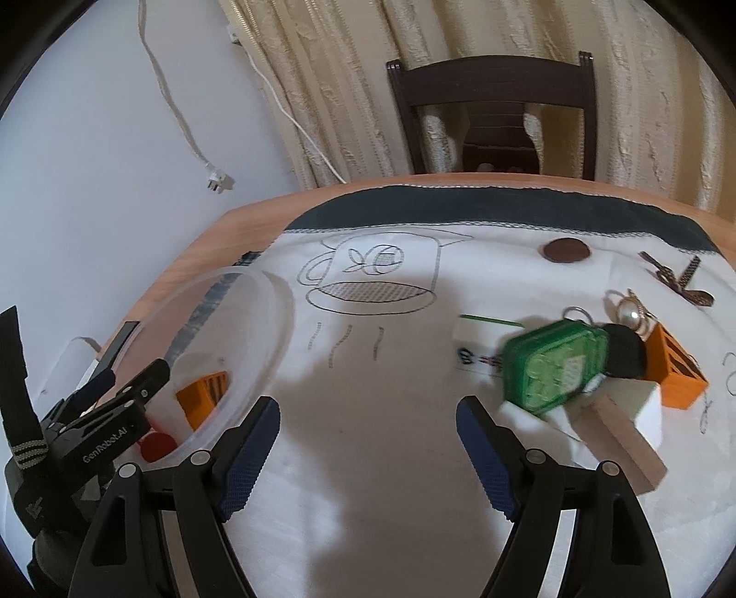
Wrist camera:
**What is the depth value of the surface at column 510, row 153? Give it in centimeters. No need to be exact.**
Estimated at 41 cm.

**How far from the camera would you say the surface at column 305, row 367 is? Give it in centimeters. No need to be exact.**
The surface at column 305, row 367 sits about 19 cm away.

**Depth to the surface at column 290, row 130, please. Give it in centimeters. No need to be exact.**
62 cm from the camera.

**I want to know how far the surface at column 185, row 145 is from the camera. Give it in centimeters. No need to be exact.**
47 cm or so.

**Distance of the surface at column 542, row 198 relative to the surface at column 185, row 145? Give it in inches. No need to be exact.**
I'd say 29 in.

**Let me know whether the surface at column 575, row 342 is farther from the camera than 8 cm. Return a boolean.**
True

